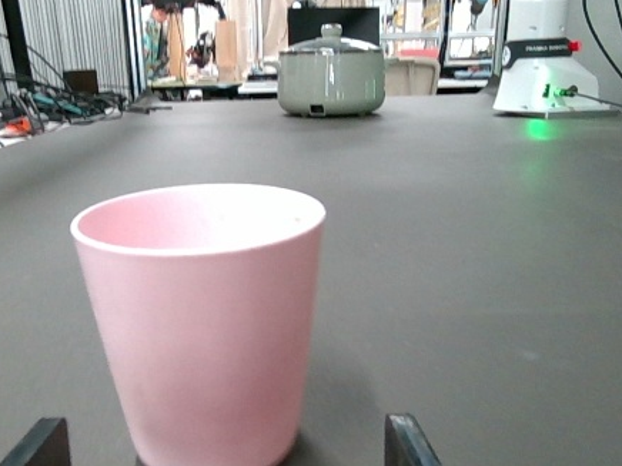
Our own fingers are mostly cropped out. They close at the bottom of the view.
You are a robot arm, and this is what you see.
**In the tool frame, what is the left/right and up/down move toward the pink cup at x=200, y=327? A rough figure will do.**
1 cm to the left / 4 cm up

